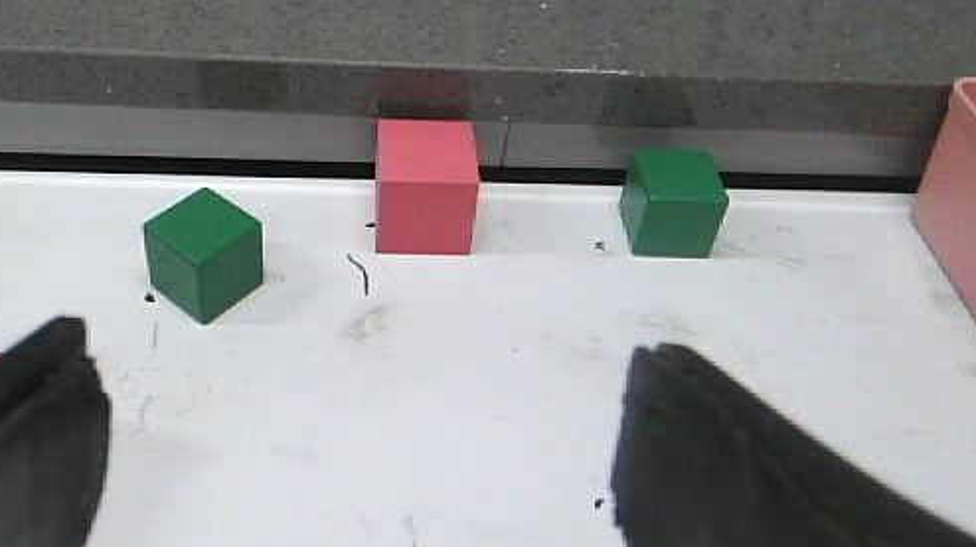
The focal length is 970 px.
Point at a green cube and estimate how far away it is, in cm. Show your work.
Location: (204, 247)
Edge pixels: (156, 287), (252, 217)
Size in pixels = √((252 - 156)² + (287 - 217)²) = 119 px
Physical size ≈ 7.1 cm
Distance = focal length · physical size / size in pixels = 970 · 7.1 / 119 = 57.9 cm
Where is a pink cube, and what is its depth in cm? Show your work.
Location: (427, 158)
Edge pixels: (426, 254), (429, 121)
Size in pixels = √((429 - 426)² + (254 - 121)²) = 133 px
Physical size ≈ 8.2 cm
Distance = focal length · physical size / size in pixels = 970 · 8.2 / 133 = 59.8 cm
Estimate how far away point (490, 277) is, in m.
0.589
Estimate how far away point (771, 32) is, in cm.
64.0
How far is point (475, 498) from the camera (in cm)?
47.4
